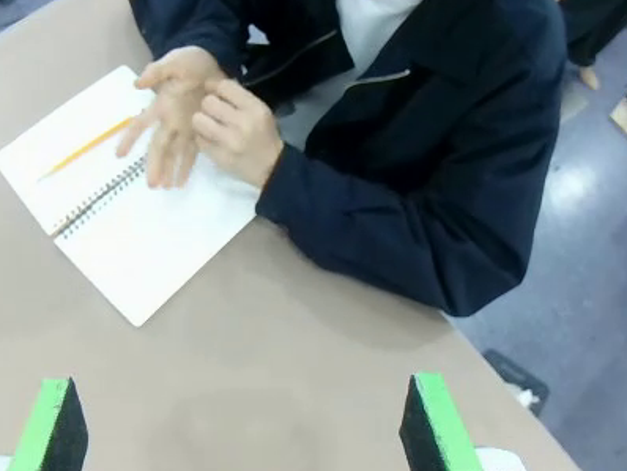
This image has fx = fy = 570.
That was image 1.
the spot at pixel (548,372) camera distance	155.5 centimeters
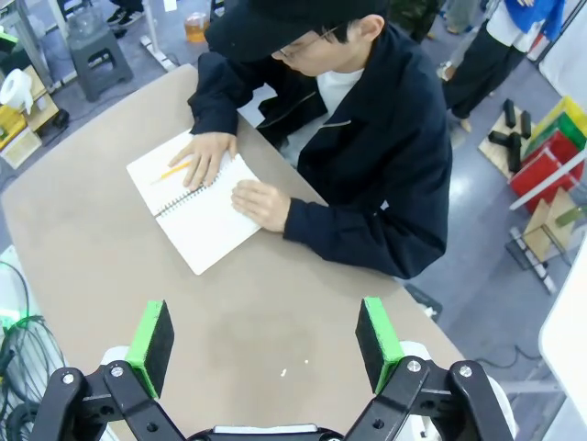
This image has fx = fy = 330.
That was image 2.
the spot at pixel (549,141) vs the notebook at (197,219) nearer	The notebook at (197,219)
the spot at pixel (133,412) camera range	7.1 centimeters
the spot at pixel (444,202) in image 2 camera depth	53.9 centimeters
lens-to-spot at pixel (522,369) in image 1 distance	154.8 centimeters
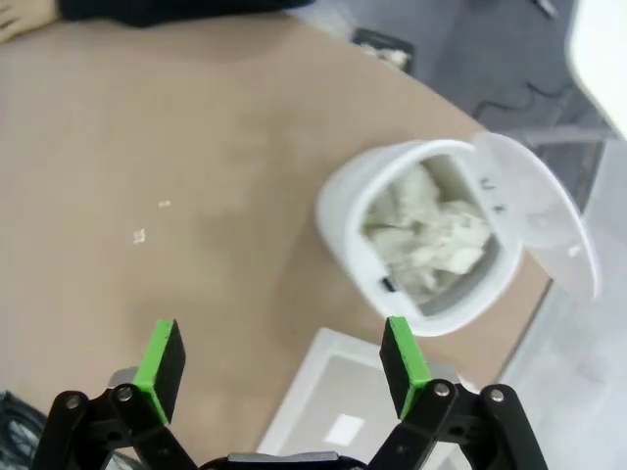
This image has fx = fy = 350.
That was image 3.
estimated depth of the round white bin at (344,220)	23.6 centimeters
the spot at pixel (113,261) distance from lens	33.5 centimeters
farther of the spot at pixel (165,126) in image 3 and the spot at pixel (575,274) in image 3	The spot at pixel (165,126) in image 3
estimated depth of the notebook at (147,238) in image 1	61.3 centimeters
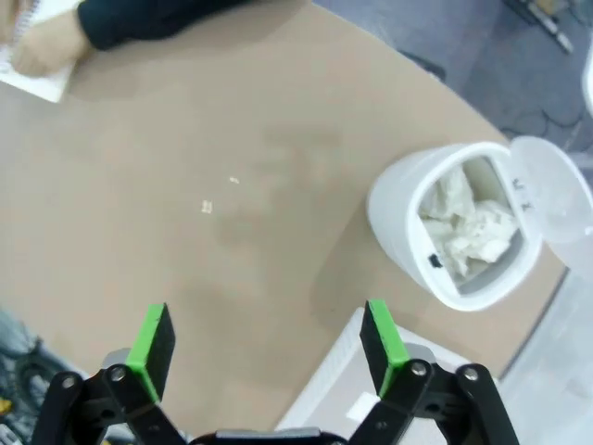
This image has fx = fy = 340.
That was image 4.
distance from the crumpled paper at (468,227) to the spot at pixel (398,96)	16.8 centimeters
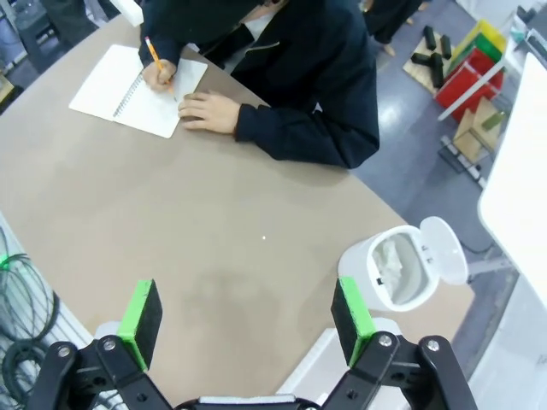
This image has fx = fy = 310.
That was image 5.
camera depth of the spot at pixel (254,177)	60.8 centimeters
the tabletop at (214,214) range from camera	57.8 centimeters
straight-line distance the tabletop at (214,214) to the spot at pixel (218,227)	2.5 centimeters
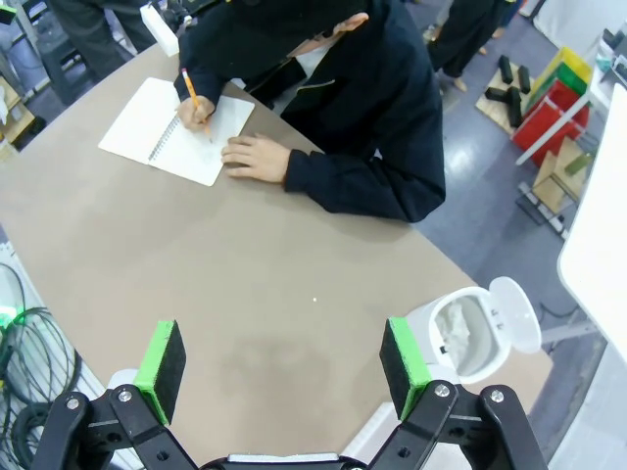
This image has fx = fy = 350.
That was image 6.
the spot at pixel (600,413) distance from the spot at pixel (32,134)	342.6 centimeters
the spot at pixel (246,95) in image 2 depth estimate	70.9 centimeters
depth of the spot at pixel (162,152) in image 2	65.8 centimeters
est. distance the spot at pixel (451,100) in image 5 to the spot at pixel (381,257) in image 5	182.9 centimeters
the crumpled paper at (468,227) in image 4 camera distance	30.0 centimeters
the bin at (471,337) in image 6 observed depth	51.8 centimeters
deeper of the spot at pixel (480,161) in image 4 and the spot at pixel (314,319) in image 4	The spot at pixel (314,319) in image 4
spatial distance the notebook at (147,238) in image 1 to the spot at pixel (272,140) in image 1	17.8 centimeters
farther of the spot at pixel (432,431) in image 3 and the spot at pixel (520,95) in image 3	The spot at pixel (520,95) in image 3
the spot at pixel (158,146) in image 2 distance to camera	66.3 centimeters
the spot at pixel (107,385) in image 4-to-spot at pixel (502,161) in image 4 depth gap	16.3 centimeters
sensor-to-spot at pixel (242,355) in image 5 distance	52.1 centimeters
